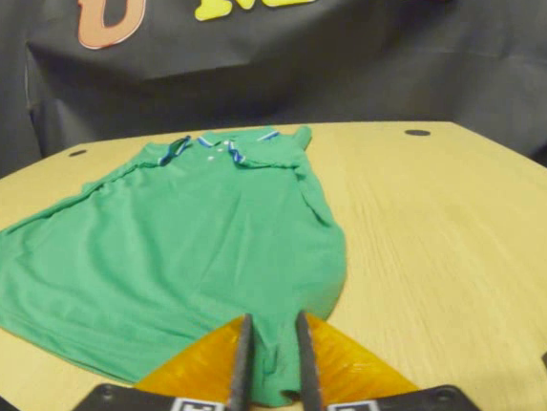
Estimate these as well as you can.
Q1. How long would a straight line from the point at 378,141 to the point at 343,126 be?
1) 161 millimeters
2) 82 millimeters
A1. 1)

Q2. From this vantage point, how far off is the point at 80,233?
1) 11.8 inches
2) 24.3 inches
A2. 1)

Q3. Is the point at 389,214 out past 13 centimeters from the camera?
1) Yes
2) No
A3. 1)

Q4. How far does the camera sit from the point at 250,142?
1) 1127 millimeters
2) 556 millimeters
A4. 2)

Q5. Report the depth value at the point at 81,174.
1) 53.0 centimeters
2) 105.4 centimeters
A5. 1)

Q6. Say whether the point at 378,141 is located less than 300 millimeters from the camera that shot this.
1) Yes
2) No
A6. 2)

